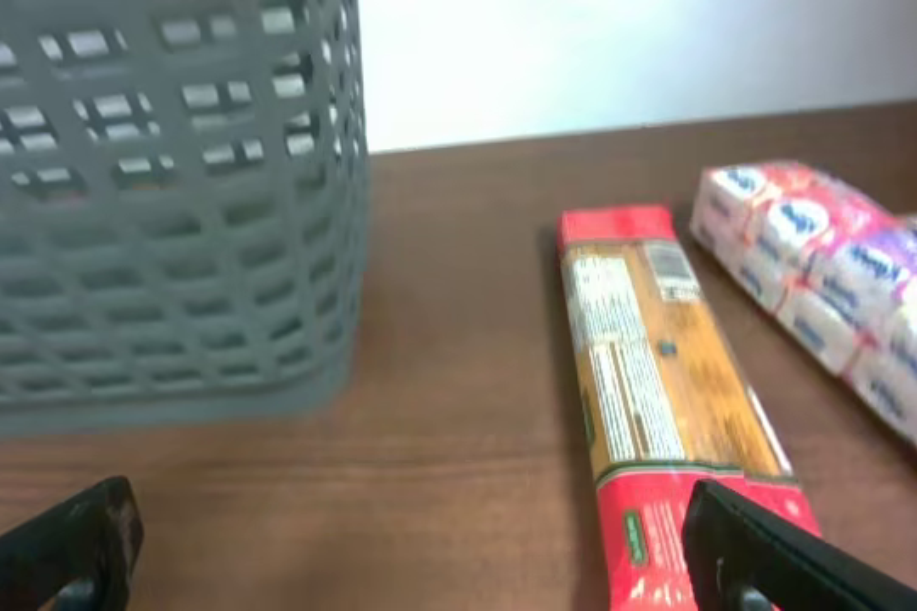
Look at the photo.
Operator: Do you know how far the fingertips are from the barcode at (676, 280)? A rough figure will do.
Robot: ~0.30 metres.
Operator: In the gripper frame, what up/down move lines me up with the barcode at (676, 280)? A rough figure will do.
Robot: Down by 0.06 metres.
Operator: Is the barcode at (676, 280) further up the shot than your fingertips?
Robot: Yes.
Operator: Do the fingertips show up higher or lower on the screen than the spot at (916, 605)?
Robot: Higher.
